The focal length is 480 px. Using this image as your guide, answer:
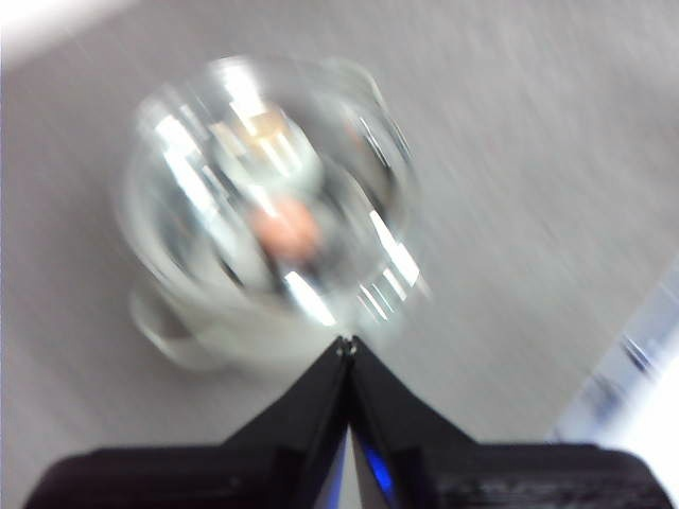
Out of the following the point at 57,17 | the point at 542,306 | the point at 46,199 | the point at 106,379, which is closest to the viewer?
the point at 106,379

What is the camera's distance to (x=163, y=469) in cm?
5.4

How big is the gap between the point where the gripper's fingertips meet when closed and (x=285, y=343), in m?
0.257

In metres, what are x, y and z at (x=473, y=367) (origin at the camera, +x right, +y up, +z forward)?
(0.123, -0.110, 0.470)

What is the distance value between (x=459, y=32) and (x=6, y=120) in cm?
60.0

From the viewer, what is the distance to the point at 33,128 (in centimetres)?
58.3

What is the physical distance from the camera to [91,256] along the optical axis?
50.8 centimetres

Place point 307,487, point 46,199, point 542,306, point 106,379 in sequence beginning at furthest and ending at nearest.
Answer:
point 46,199, point 542,306, point 106,379, point 307,487

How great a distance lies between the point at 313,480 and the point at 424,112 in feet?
1.931

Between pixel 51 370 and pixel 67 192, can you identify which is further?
pixel 67 192

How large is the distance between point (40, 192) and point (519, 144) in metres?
0.562

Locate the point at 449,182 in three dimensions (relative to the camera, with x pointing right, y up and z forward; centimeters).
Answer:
(12.0, 8.5, 56.8)

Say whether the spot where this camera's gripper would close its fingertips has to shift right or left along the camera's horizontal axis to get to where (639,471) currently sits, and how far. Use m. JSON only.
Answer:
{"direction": "right", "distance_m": 0.032}

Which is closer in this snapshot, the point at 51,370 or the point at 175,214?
the point at 175,214

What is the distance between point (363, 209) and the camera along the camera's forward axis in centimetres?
49.8

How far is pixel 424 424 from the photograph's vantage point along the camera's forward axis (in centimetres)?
8.4

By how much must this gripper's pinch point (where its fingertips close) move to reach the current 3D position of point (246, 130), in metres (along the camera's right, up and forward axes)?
(-0.072, 0.116, 0.214)

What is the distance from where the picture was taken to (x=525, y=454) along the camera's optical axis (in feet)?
0.183

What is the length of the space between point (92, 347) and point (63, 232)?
0.461 ft

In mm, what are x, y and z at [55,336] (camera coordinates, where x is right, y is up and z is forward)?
(-280, -79, 466)

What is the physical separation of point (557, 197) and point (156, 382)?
1.557ft

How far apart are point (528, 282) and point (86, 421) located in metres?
0.449

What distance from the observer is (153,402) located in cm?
44.2

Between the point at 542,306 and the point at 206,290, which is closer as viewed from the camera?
the point at 206,290

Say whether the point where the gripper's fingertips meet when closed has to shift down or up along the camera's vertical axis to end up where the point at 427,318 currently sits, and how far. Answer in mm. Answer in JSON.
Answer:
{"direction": "down", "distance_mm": 38}

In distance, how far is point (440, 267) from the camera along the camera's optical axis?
517 millimetres

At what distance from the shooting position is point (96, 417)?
0.433 meters
